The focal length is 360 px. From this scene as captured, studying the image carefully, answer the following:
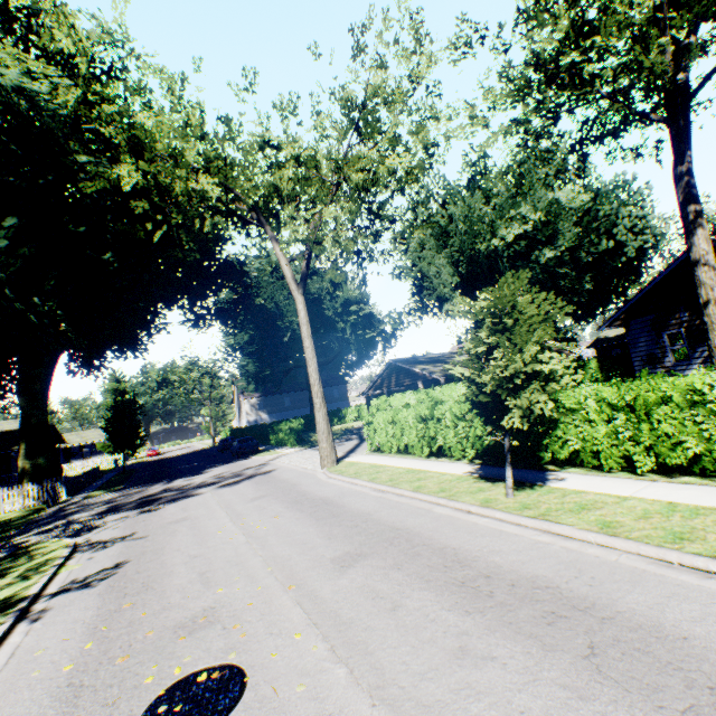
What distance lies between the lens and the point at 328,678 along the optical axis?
13.1 ft

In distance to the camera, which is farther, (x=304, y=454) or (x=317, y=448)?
(x=317, y=448)

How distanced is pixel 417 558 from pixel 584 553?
2.67 meters

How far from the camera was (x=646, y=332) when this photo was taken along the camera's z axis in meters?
17.8

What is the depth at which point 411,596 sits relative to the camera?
5.28 meters

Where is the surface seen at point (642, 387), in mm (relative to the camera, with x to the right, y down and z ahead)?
(6655, 693, 8367)

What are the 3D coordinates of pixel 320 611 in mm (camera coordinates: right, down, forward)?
(-559, 3777, 5336)

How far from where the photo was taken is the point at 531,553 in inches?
233

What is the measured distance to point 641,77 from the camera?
8.93 metres

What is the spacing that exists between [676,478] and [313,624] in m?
8.37

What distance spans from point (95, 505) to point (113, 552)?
1167 cm

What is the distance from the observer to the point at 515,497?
8.39 meters

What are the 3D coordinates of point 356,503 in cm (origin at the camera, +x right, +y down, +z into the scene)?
(-5, 434, 1064)

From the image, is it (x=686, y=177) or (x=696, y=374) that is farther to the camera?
(x=686, y=177)

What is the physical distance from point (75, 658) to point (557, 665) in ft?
21.6

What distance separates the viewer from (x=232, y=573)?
7.29 meters

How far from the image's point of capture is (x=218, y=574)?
735 centimetres

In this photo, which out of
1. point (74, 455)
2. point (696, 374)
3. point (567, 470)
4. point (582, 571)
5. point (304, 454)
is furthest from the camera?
point (74, 455)

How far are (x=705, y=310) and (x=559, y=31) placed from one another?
15934mm

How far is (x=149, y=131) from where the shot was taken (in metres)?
14.7

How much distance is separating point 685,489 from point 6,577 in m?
16.2

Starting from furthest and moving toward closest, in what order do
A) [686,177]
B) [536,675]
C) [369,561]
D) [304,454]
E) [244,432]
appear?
[244,432]
[304,454]
[686,177]
[369,561]
[536,675]

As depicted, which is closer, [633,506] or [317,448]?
[633,506]
